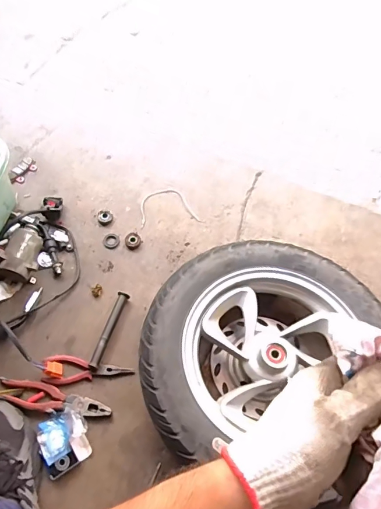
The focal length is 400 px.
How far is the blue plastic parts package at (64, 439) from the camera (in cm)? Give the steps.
Edge pixels: (53, 414), (74, 468)
Actual size ≈ 9.0 cm
Apparent size = √((74 - 53)² + (468 - 414)²) = 58 px
Distance from the camera = focal length · actual size / apparent size = 400 · 9.0 / 58 = 62.1 cm
